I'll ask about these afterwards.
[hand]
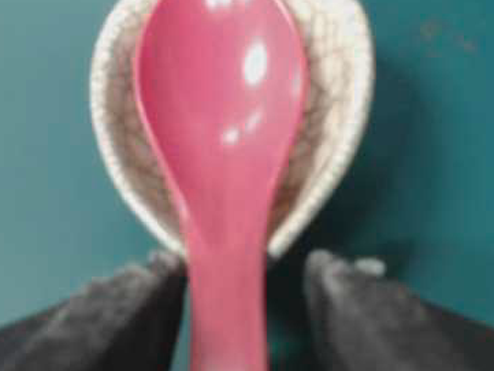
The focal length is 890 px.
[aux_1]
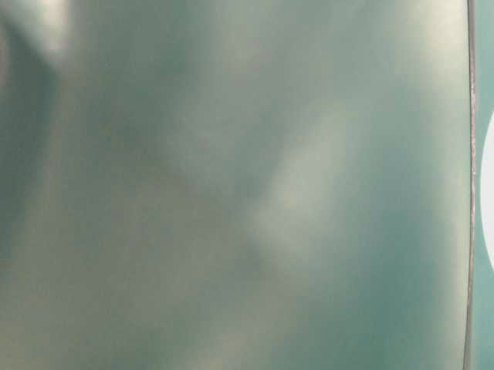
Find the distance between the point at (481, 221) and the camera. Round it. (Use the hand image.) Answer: Roughly 21 cm.
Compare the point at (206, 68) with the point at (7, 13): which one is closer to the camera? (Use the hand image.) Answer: The point at (206, 68).
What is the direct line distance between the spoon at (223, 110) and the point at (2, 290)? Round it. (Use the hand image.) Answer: Roughly 7 cm.
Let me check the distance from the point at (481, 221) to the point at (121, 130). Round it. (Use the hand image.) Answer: Roughly 9 cm.
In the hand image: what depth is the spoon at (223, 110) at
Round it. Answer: Roughly 21 cm.
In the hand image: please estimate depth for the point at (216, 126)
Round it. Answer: Roughly 20 cm.
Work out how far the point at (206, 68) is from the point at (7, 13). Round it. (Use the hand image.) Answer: Roughly 9 cm.
